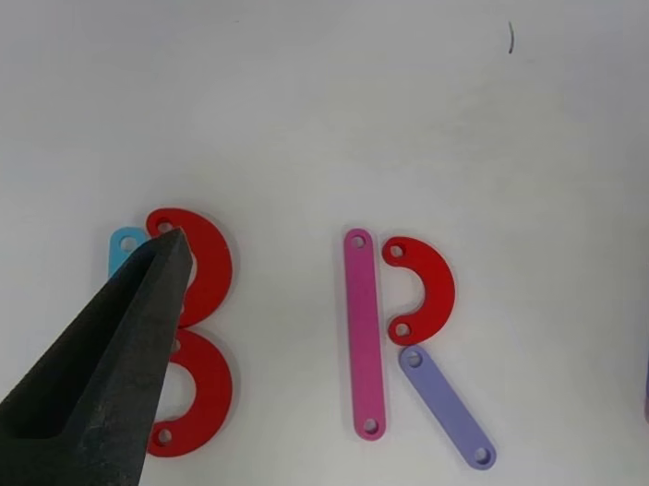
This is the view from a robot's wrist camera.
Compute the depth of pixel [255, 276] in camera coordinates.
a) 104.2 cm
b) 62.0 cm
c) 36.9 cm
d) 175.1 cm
c
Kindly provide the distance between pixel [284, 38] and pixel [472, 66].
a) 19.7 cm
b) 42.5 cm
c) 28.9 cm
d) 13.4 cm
d
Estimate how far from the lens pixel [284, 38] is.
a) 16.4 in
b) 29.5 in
a
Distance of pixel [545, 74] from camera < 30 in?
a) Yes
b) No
a
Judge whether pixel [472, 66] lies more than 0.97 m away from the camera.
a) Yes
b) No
b
